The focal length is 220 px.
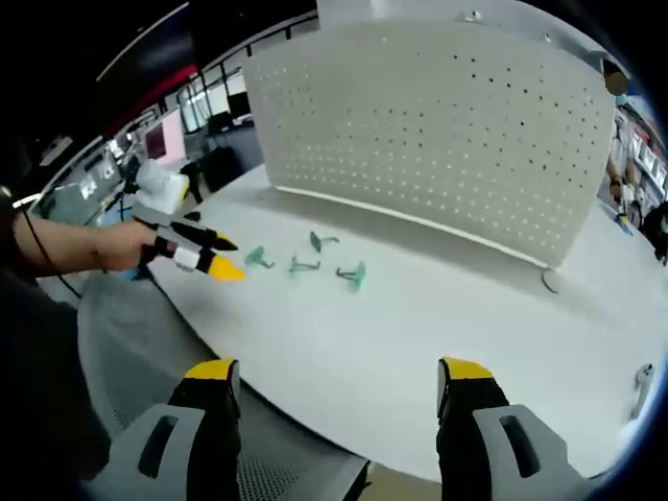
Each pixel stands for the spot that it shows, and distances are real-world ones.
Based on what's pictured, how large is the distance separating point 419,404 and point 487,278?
22.3 centimetres

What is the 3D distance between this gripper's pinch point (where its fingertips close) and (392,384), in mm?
129

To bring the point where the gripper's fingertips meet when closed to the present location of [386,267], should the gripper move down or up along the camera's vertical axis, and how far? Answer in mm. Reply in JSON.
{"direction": "up", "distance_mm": 41}

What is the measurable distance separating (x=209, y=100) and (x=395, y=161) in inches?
226.45

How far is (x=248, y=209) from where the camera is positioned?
516mm

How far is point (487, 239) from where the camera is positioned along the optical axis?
1.104 ft

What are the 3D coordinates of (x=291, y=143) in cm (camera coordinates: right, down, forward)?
(-10.3, -25.8, 44.0)

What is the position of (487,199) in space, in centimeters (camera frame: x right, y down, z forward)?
(24.5, -9.6, 29.3)

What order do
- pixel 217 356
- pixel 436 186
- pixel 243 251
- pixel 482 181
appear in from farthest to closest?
pixel 243 251 > pixel 436 186 > pixel 482 181 > pixel 217 356

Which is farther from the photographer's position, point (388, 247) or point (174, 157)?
point (174, 157)

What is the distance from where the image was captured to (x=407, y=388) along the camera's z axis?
0.673 feet

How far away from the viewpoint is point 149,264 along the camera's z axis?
417 mm

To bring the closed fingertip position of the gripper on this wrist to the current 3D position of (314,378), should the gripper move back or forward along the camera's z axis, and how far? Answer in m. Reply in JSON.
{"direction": "forward", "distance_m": 0.099}

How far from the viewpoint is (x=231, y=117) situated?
7.334ft

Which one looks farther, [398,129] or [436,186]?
[436,186]

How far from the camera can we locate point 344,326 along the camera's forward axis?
0.273 m

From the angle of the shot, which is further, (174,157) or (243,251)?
(174,157)

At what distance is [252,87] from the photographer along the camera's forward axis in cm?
37.0

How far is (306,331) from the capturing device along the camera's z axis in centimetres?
27.3

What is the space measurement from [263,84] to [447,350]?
590mm

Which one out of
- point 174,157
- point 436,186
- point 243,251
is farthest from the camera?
point 174,157

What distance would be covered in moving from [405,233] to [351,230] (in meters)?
0.100

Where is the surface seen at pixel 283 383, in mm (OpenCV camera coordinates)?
(-64, 146, 223)

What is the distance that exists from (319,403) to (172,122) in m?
0.992

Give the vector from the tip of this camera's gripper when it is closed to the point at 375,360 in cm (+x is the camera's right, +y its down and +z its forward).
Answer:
(3.2, 6.3, 10.7)

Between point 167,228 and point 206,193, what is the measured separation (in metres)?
2.954

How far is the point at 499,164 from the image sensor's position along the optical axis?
24.5cm
